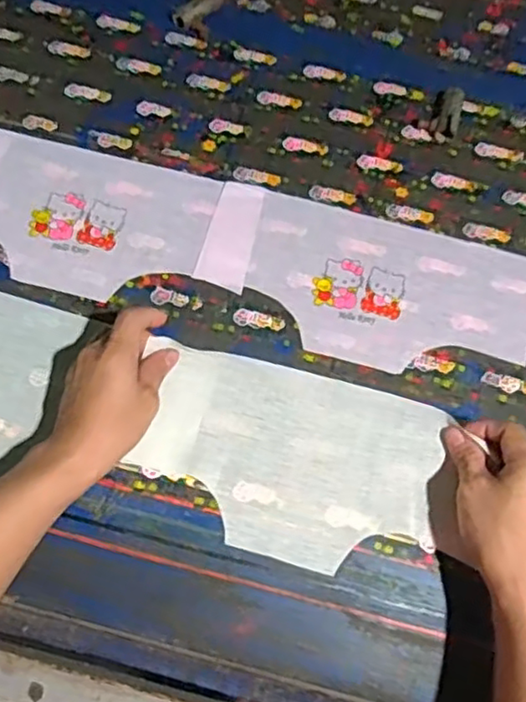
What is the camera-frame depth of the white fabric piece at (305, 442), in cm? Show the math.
Opposite edges: (121, 460), (433, 539)
Actual size parallel to the image plane ≈ 26.1 cm
Apparent size = sqrt((433 - 121)^2 + (539 - 460)^2) = 322 px
Focal length ≈ 650 px
Depth = focal length * actual size / apparent size = 650 * 26.1 / 322 = 52.7 cm
